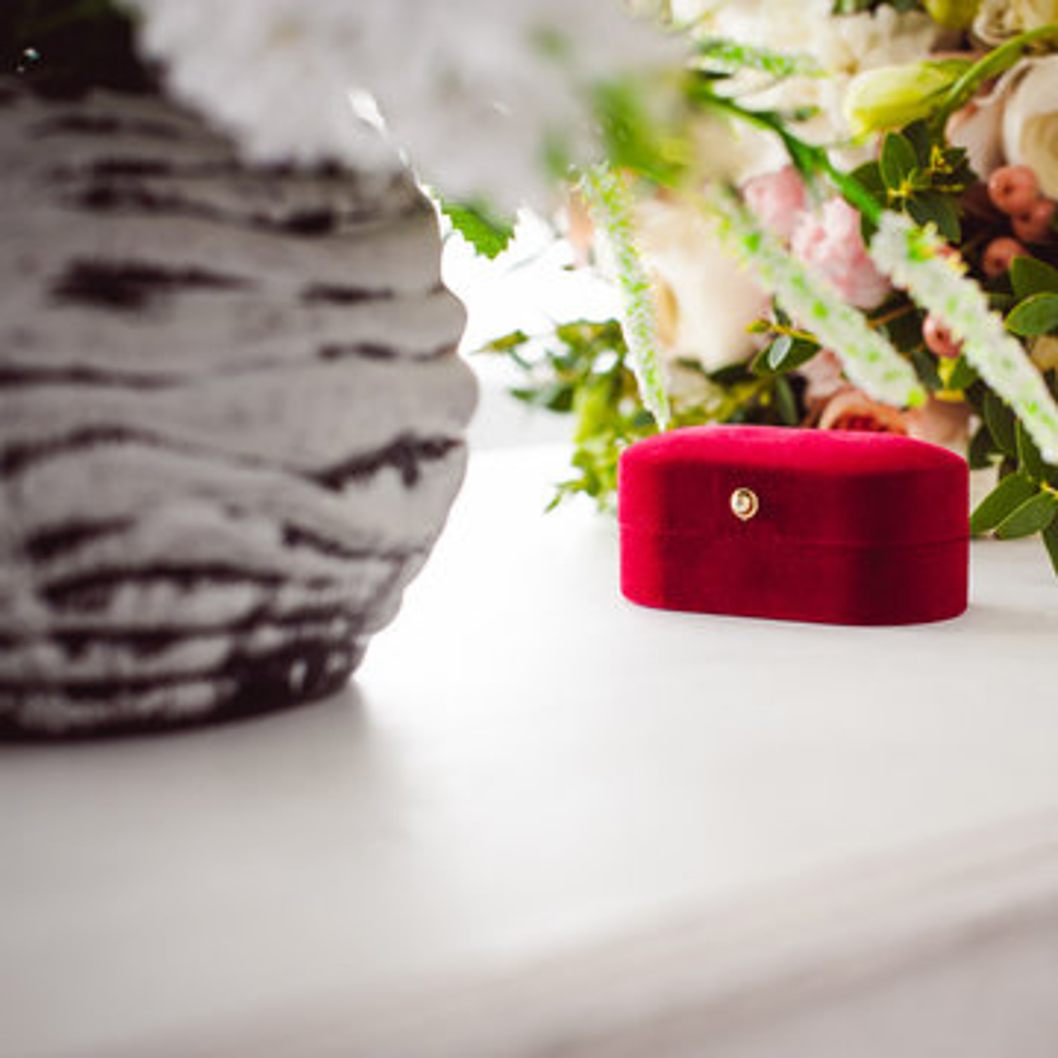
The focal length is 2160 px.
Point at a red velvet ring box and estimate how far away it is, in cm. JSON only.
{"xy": [794, 524], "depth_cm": 57.4}
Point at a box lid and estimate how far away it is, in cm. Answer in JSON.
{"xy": [794, 486], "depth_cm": 57.2}
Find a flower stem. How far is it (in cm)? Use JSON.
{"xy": [630, 283], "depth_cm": 50.3}
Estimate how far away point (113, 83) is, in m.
0.459
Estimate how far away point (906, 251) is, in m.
0.437
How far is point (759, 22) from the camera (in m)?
0.693
